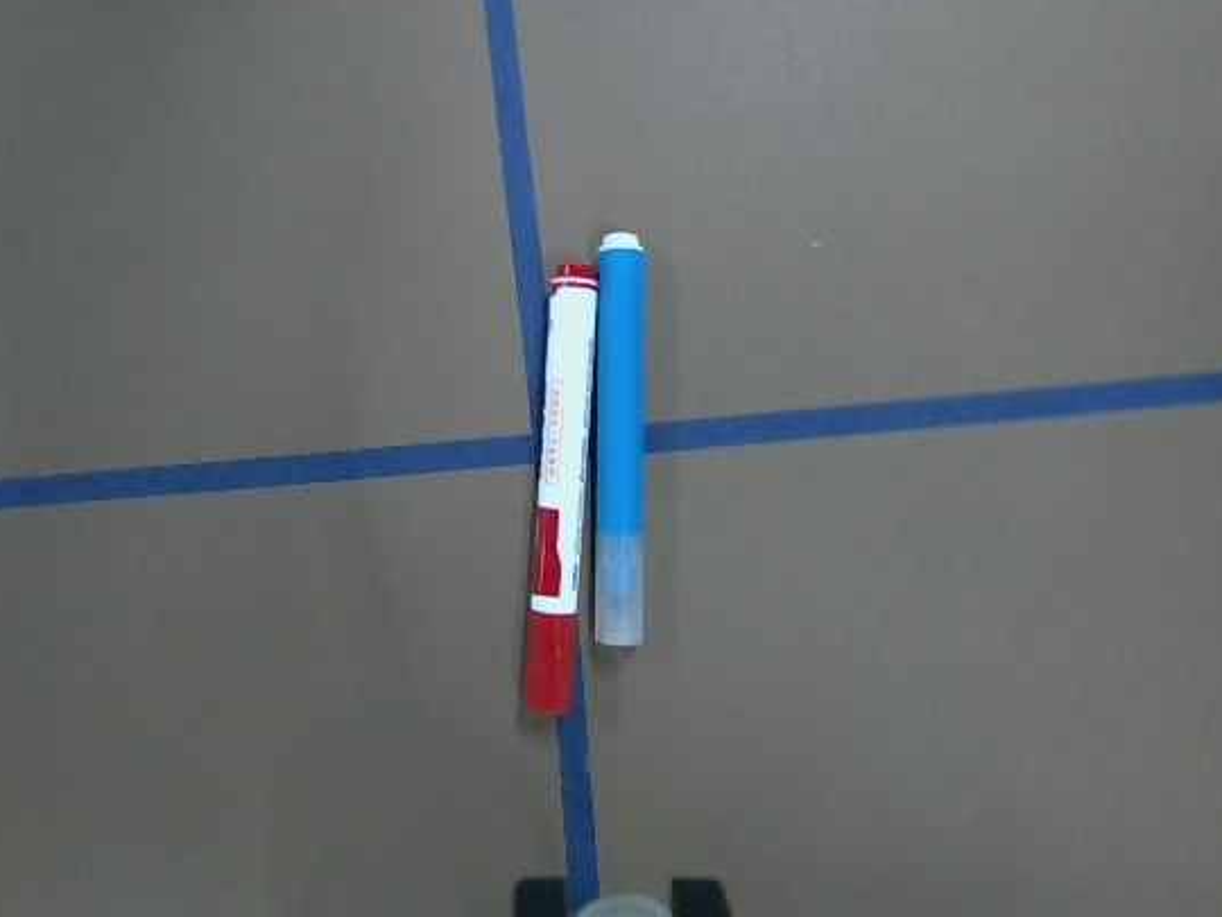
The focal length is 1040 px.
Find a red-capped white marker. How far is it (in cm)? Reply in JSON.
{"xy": [551, 657], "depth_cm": 33.2}
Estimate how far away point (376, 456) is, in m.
0.353
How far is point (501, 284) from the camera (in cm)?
35.8
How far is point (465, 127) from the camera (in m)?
0.363
